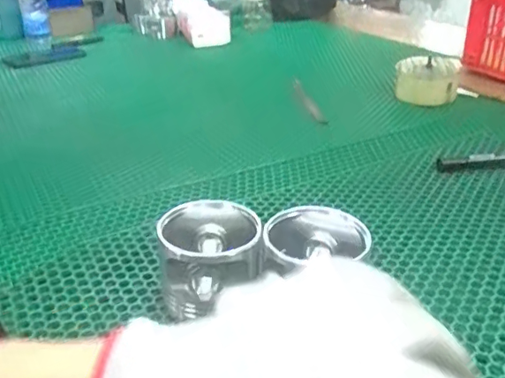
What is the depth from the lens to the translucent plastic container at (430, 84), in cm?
85.5
